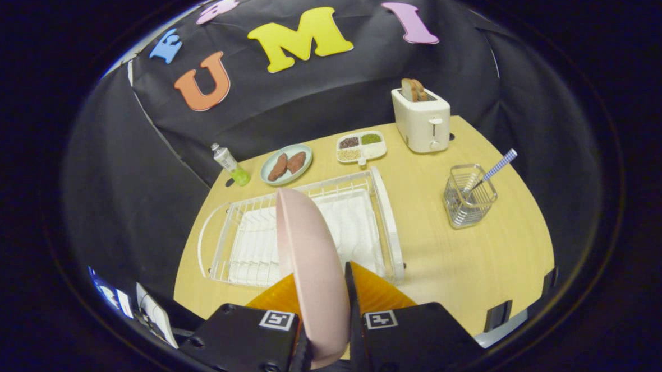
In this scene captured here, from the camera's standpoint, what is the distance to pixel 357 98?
0.64 m

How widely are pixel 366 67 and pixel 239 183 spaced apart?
70.8 centimetres

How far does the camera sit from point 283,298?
0.08 metres

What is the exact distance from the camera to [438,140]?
1.423 ft

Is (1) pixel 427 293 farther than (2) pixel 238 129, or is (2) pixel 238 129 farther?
(2) pixel 238 129

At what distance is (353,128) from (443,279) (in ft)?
2.31

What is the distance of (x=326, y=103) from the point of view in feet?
2.15

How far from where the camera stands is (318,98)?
0.63 metres

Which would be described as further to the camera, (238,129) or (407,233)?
(238,129)

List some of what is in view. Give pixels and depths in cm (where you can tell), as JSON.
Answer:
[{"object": "rack", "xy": [384, 222]}, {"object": "spoon", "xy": [493, 170]}, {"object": "toaster", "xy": [421, 120], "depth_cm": 39.9}, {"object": "desk", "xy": [463, 261], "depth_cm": 24.8}, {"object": "wire basket", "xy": [468, 202]}, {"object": "pink plate", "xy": [311, 255]}]

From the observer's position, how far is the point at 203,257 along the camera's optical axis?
1.492 feet

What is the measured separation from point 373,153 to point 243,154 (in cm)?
63.3

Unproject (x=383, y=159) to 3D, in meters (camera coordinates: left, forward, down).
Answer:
(-0.159, 0.531, -0.094)

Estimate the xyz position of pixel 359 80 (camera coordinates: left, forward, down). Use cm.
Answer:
(-10.8, 57.4, -46.5)

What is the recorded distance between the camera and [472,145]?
0.45 meters

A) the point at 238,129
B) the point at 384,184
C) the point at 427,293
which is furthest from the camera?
the point at 238,129

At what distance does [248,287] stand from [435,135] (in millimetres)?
678

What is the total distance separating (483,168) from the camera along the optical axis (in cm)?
37.8
